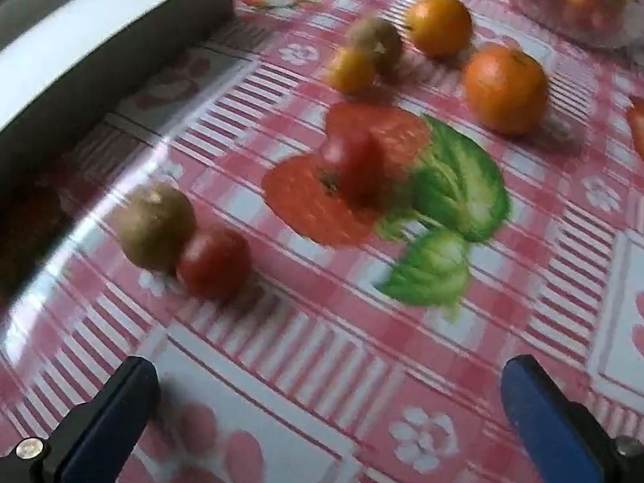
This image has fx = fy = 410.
- In a left-right mirrored copy of this photo, which side shows the brown fruit at (155, 226), left or right?
- Right.
- If I poke the tray at (14, 89) on its left side, will it slide toward the centre of the photo?
- Yes.
- Is the brown fruit at (155, 226) lost if only the right half of the frame is kept?
- Yes.
